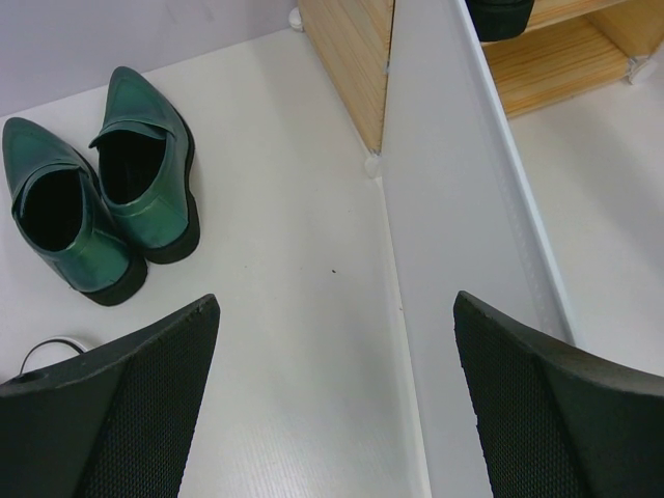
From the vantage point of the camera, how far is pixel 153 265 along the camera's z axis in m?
0.486

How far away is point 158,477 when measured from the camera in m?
0.099

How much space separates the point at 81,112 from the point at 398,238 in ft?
1.649

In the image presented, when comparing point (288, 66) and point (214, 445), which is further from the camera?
point (288, 66)

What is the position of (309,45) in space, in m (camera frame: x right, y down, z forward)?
(-0.045, -0.322, 0.633)

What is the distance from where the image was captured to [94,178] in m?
0.527

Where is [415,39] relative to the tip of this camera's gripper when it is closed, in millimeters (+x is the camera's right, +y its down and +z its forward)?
(59, -174, 149)

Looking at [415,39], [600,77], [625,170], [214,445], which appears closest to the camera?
[415,39]

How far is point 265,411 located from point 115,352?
0.353 metres

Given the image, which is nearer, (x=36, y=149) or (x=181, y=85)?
(x=36, y=149)

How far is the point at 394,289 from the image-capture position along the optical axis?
46.3 centimetres

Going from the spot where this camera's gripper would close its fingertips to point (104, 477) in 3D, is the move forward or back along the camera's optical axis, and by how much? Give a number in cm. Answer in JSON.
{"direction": "back", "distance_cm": 7.1}

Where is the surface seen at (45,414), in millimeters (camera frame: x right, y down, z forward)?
(-45, 25, 62)

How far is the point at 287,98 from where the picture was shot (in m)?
0.590

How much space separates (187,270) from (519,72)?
1.750 ft

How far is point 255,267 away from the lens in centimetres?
48.1

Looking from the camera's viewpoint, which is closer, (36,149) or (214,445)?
(214,445)

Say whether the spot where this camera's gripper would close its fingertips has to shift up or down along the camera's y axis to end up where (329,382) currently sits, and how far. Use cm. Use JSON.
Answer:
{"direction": "down", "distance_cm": 11.9}

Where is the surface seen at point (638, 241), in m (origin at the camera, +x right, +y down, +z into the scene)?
(0.358, -0.011, 0.479)

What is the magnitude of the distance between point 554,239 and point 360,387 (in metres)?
0.290

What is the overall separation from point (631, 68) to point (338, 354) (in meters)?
0.577

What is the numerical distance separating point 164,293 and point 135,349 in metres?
0.409

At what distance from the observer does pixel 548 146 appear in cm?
54.2

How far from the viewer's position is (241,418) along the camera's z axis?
1.351 feet

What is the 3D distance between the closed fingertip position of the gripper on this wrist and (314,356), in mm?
303

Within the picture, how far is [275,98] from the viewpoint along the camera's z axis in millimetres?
590

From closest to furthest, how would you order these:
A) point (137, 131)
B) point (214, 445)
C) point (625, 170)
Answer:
point (214, 445) < point (137, 131) < point (625, 170)
